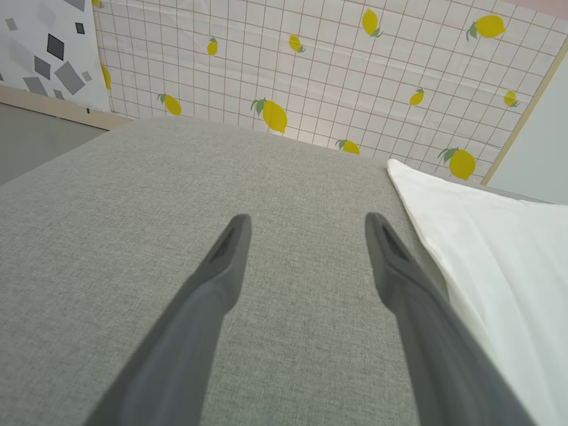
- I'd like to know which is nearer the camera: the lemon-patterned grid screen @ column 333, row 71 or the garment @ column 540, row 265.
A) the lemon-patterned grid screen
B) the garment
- B
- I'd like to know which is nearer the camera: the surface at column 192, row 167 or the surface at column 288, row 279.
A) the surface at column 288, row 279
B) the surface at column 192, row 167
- A
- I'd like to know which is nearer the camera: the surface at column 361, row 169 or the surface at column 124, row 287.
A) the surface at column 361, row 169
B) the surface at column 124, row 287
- B
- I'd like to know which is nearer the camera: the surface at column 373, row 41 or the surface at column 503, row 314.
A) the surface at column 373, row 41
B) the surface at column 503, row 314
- B
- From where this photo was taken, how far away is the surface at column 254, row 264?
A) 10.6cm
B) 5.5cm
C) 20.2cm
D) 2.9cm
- C
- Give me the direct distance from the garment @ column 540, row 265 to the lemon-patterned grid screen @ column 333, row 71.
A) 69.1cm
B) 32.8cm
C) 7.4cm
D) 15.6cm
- A
